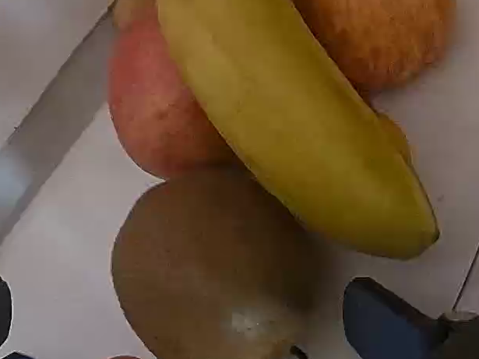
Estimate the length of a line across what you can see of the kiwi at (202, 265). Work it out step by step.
True size ~ 6.2 cm
Edge pixels: (137, 201), (291, 352)
Apparent size = sqrt((291 - 137)**2 + (352 - 201)**2) = 216 px
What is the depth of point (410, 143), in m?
0.179
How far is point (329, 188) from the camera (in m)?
0.130
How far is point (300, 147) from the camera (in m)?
0.129
